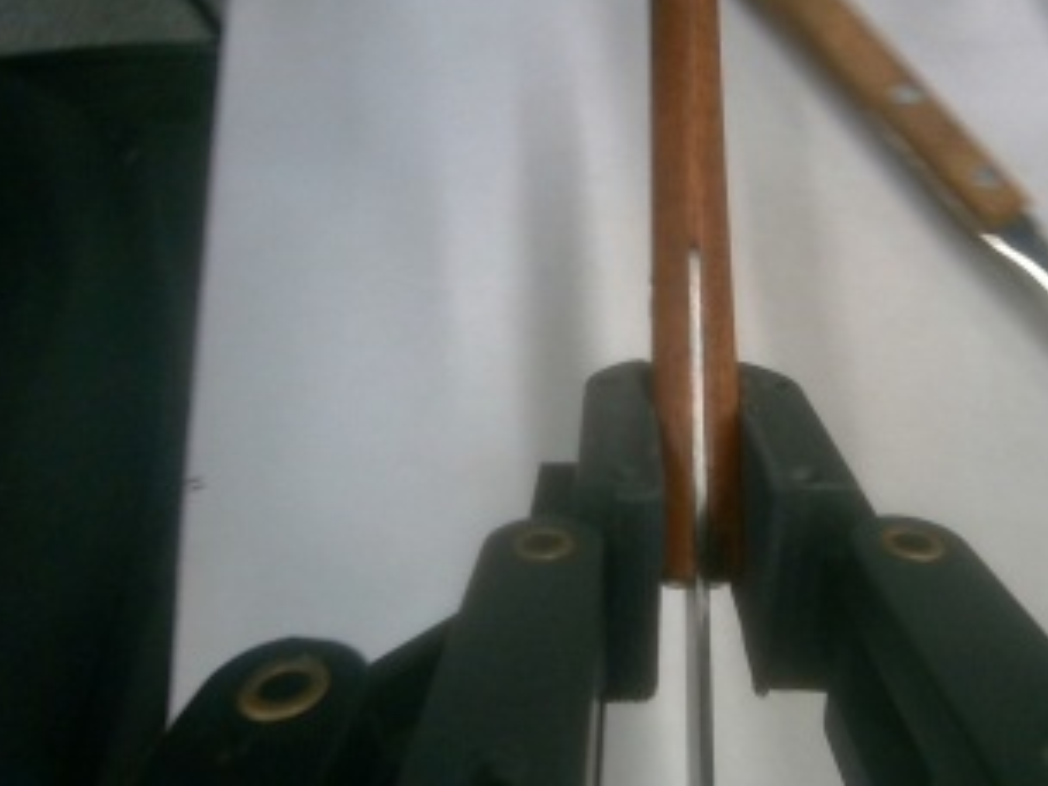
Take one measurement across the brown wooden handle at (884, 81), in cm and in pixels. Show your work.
True size ≈ 1.4 cm
Edges: (863, 102), (906, 62)
Apparent size = √((906 - 863)² + (102 - 62)²) = 59 px
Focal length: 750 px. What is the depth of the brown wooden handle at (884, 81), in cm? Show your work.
Depth = focal length × true size / apparent size = 750 × 1.4 / 59 = 17.8 cm
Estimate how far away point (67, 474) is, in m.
0.173
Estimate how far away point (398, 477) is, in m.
0.150
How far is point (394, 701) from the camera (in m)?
0.060
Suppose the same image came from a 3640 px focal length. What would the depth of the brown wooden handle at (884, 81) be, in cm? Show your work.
Depth = focal length × true size / apparent size = 3640 × 1.4 / 59 = 86.4 cm
